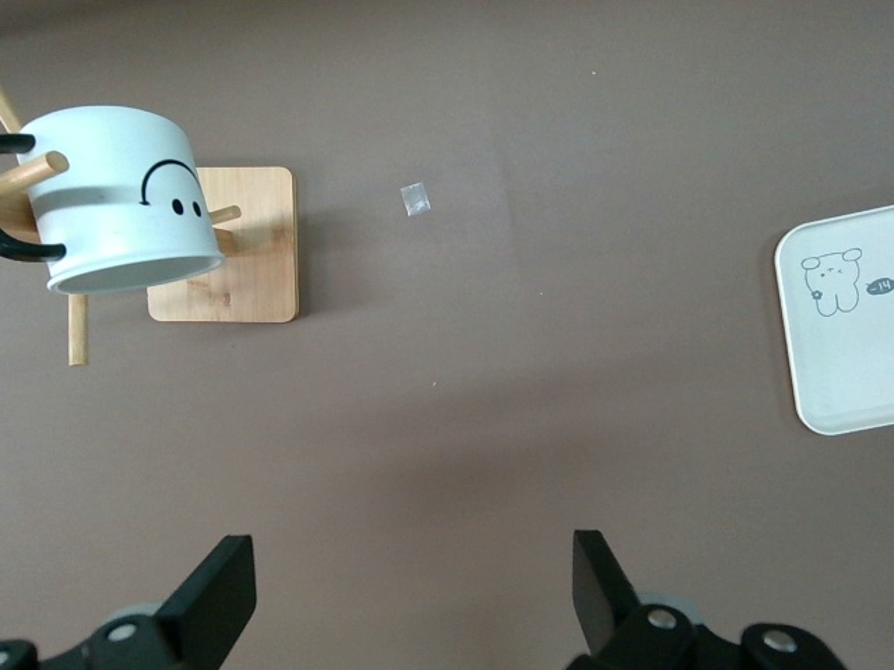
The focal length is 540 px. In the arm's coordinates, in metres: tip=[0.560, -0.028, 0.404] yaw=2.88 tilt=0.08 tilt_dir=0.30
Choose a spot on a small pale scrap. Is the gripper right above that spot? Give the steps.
Small pale scrap: at (414, 194)
Spot straight below the gripper: (467, 349)
Error right in the picture ≈ -0.052 m
Error up in the picture ≈ 0.162 m
Picture right, in the arm's axes = (cos(yaw), sin(yaw)) = (cos(2.88), sin(2.88)) = (-0.966, 0.259)
Picture up, in the arm's axes = (-sin(yaw), cos(yaw)) = (-0.259, -0.966)
Move = error right × picture right + error up × picture up = -0.052 × (-0.966, 0.259) + 0.162 × (-0.259, -0.966) = (0.008, -0.170) m
Target = tip + move = (0.560, -0.028) + (0.008, -0.170) = (0.568, -0.198) m
Distance to move = √(0.008² + (-0.170)²) = 0.170 m
Lined up (within 0.02 m)? 0.170 ≥ 0.02, so no
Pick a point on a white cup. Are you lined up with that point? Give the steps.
White cup: at (126, 210)
Spot straight below the gripper: (467, 349)
Error right in the picture ≈ -0.171 m
Error up in the picture ≈ 0.119 m
Picture right, in the arm's axes = (cos(yaw), sin(yaw)) = (cos(2.88), sin(2.88)) = (-0.966, 0.259)
Picture up, in the arm's axes = (-sin(yaw), cos(yaw)) = (-0.259, -0.966)
Move = error right × picture right + error up × picture up = -0.171 × (-0.966, 0.259) + 0.119 × (-0.259, -0.966) = (0.134, -0.159) m
Target = tip + move = (0.560, -0.028) + (0.134, -0.159) = (0.694, -0.187) m
Distance to move = √(0.134² + (-0.159)²) = 0.208 m
Lined up (within 0.02 m)? 0.208 ≥ 0.02, so no
